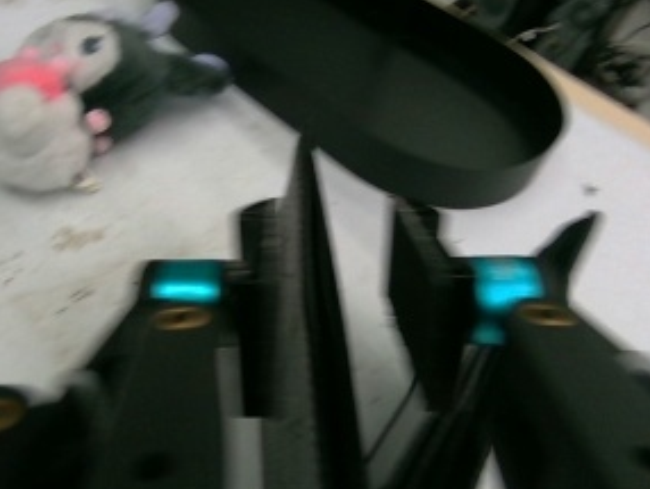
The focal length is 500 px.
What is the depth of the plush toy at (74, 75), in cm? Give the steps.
Physical span ~ 6.0 cm
Endpoints: (43, 26), (115, 139)
Apparent span = sqrt((115 - 43)**2 + (139 - 26)**2) = 134 px
Depth = focal length * physical span / apparent span = 500 * 6.0 / 134 = 22.4 cm
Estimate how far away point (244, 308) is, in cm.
9.1
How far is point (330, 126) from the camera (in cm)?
26.1
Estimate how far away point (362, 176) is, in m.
0.266
